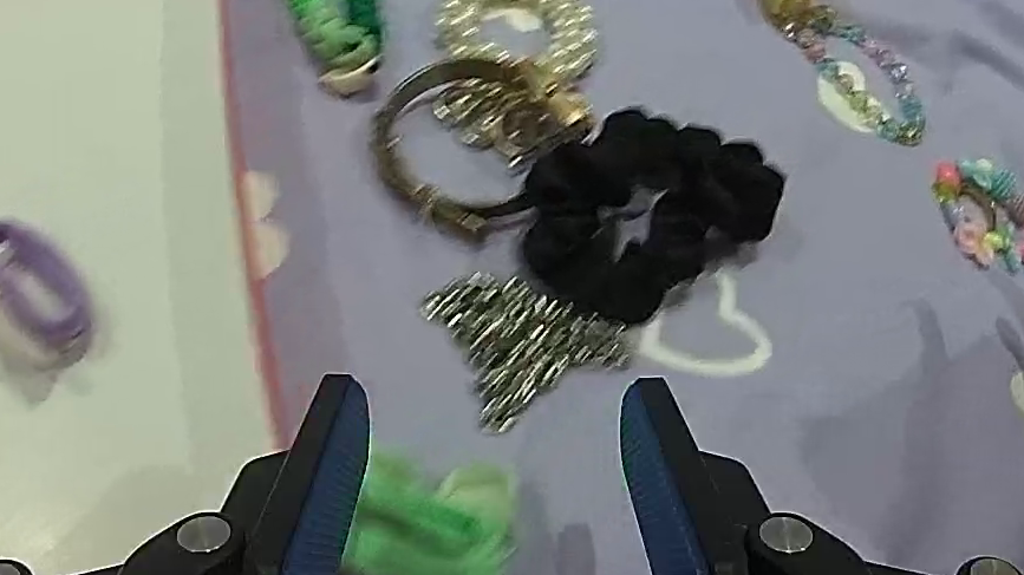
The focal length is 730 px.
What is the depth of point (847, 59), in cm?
29.2
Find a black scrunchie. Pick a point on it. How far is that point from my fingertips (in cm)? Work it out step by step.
Where the fingertips would meet: pixel (492, 402), depth ≈ 13.1 cm
Black scrunchie: pixel (719, 195), depth ≈ 20.1 cm
Ahead = object depth - fingertip depth = 20.1 - 13.1 = 7.0 cm
Right of the fingertips ≈ 6.4 cm
Down from the fingertips ≈ -4.0 cm
Distance = sqrt(ahead^2 + right^2 + down^2) = sqrt(7.0^2 + 6.4^2 + (-4.0)^2) = 10.3 cm
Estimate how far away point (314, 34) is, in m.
0.236
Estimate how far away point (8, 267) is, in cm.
17.7
